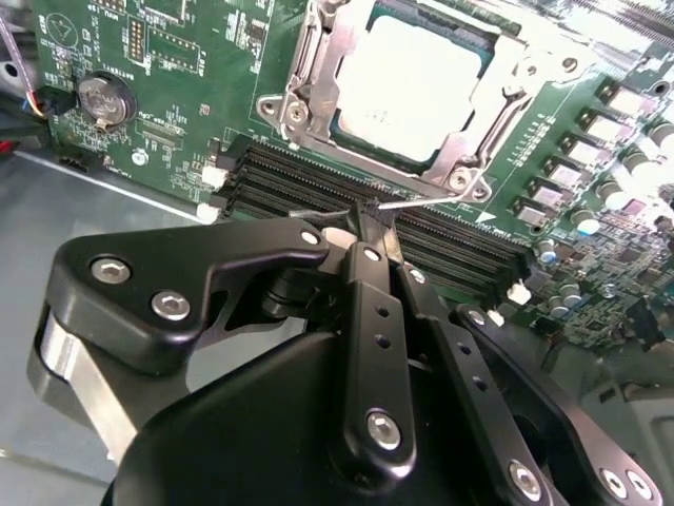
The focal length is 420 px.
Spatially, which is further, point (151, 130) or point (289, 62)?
point (151, 130)

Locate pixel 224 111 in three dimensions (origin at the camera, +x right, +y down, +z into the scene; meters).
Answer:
(-0.046, -0.057, 0.171)

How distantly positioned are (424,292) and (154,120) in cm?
13.7

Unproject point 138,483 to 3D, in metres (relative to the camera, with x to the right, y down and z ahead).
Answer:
(-0.024, 0.028, 0.050)

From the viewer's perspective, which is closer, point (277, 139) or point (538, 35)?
point (538, 35)

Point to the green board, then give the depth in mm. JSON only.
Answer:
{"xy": [190, 41], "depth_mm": 155}

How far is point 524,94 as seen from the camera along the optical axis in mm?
143

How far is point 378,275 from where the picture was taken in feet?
0.378

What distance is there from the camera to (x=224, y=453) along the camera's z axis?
58 millimetres

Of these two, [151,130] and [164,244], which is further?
[151,130]

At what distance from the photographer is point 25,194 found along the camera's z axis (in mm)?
183

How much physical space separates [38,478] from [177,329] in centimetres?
9.2

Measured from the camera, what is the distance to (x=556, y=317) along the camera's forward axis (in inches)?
8.43

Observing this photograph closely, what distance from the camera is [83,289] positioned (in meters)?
0.069

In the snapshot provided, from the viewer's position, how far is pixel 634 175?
15.2 cm

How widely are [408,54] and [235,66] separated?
0.066m

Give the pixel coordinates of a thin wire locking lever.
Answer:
(422,202)

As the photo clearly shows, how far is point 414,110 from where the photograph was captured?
0.491ft

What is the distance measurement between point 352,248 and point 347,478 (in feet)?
0.232
